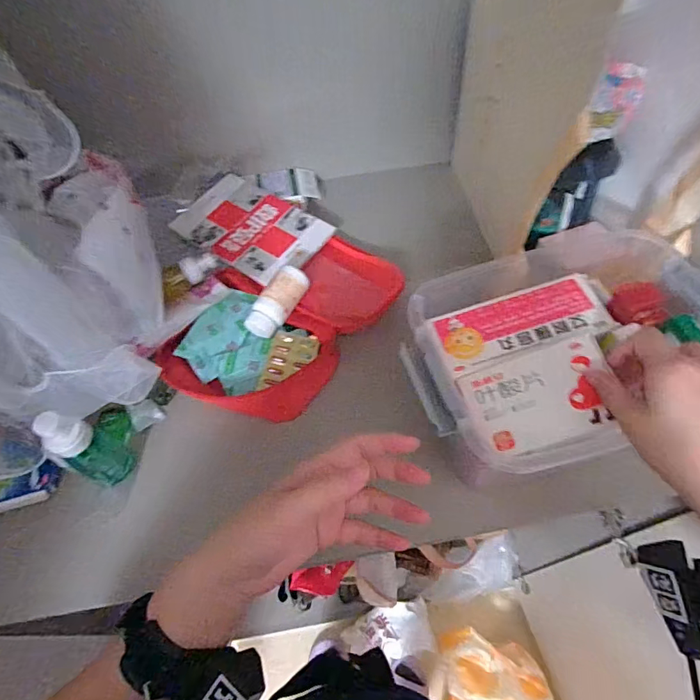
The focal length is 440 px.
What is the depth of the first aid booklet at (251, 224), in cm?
64.5
